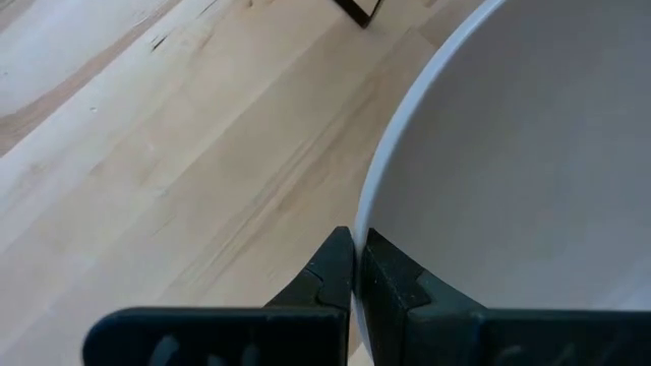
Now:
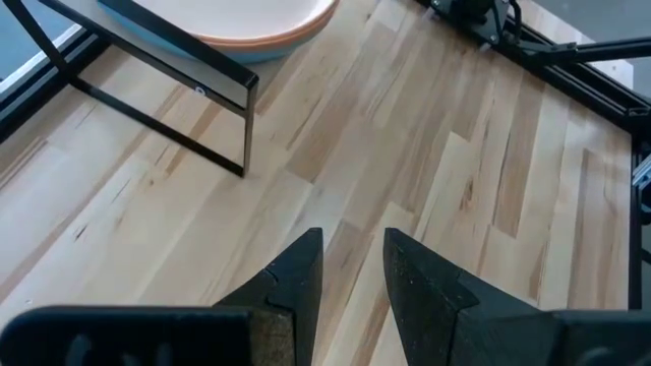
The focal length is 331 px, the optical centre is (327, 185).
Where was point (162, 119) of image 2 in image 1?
out of view
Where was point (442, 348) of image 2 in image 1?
on the gripper
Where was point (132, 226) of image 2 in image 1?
[219, 52]
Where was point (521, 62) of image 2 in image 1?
out of view
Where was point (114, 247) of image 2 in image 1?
[194, 73]
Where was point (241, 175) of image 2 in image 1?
[363, 25]
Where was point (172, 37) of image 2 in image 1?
out of view
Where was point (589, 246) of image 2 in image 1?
out of view
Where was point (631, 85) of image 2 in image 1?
out of view
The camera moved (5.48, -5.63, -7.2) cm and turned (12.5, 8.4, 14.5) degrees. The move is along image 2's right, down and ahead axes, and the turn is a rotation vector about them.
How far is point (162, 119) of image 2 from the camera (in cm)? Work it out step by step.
In image 1: out of view, so can't triangulate
Depth by eye ≈ 35.4 cm
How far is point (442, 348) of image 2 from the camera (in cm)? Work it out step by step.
In image 1: it moves with the camera, so can't triangulate
Depth by eye ≈ 6.5 cm
